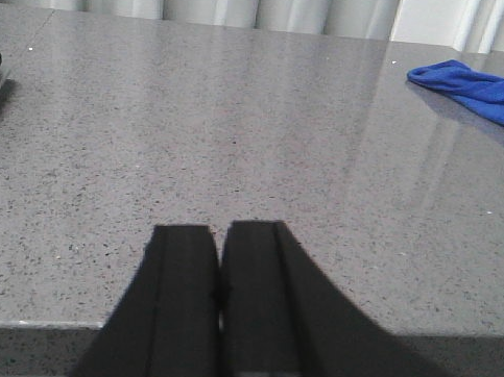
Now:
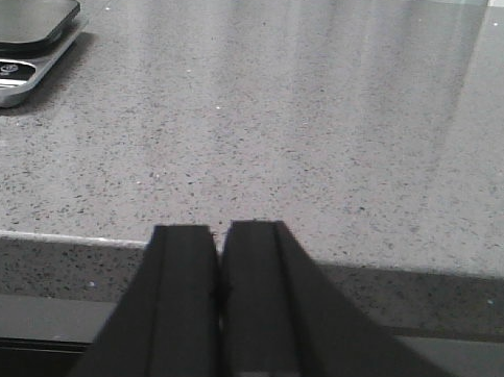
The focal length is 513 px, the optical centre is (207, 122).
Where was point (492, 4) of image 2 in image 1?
[393, 39]
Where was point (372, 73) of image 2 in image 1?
[280, 121]
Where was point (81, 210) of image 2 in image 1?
[3, 292]
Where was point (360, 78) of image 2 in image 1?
[269, 127]
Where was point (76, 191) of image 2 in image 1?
out of view
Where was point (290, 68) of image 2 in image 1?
[207, 117]
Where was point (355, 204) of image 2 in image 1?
hidden
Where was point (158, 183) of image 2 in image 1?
[76, 257]
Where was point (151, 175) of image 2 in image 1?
[71, 248]
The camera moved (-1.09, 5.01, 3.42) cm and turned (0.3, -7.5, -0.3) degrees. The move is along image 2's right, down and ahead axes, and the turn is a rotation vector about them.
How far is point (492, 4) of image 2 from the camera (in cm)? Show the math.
In image 1: (393, 39)
Lens distortion: small
With the camera's turn undone = (393, 39) rotated by (-0.3, 7.5, 0.3) degrees = (474, 38)
Shift in y = 38 - 4 = 34 px
Pixels from centre = 38 - 122 = -84 px
Depth = (focal length × move down - pixels from centre × move ahead) / shift = (513 × 5.01 - (-84) × 3.42) / 34 = (2570.13 - (-287.28)) / 34 = 2857.41 / 34 = 84.0 cm
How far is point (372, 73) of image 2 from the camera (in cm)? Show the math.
In image 1: (280, 121)
Lens distortion: small
With the camera's turn undone = (280, 121) rotated by (-0.3, 7.5, 0.3) degrees = (350, 124)
Shift in y = 124 - 73 = 51 px
Pixels from centre = 124 - 122 = 2 px
Depth = (focal length × move down - pixels from centre × move ahead) / shift = (513 × 5.01 - 2 × 3.42) / 51 = (2570.13 - 6.84) / 51 = 2563.29 / 51 = 50.3 cm
